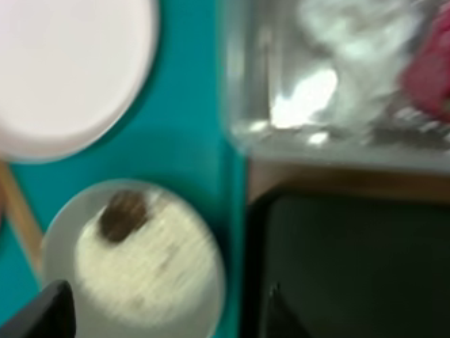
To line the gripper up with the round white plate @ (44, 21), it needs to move 9.7 centimetres left.
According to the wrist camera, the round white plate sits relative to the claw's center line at 1.7 centimetres up.
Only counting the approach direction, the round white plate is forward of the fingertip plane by 27.1 centimetres.
